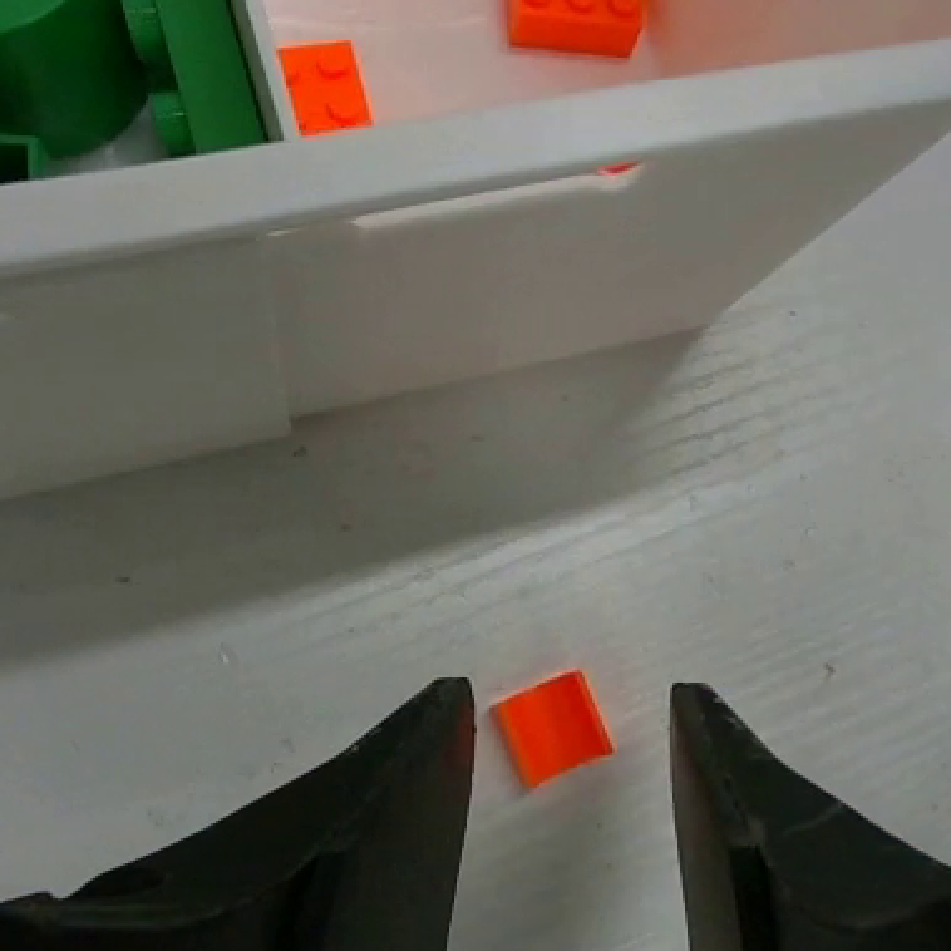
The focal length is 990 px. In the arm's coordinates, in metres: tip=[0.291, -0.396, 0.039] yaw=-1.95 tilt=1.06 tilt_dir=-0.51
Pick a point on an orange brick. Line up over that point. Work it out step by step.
Orange brick: at (558, 16)
Going straight down, the gripper lands at: (560, 709)
Offset right in the picture ≈ -0.002 m
Offset up in the picture ≈ 0.125 m
Picture right, in the arm's axes = (cos(yaw), sin(yaw)) = (cos(-1.95), sin(-1.95)) = (-0.370, -0.929)
Picture up, in the arm's axes = (-sin(yaw), cos(yaw)) = (0.929, -0.370)
Move = offset right × picture right + offset up × picture up = -0.002 × (-0.370, -0.929) + 0.125 × (0.929, -0.370) = (0.117, -0.044) m
New position = tip + move = (0.291, -0.396) + (0.117, -0.044) = (0.408, -0.440) m
Distance to move = √(0.117² + (-0.044)²) = 0.125 m
Lined up before moving (within 0.02 m)? 0.125 ≥ 0.02, so no
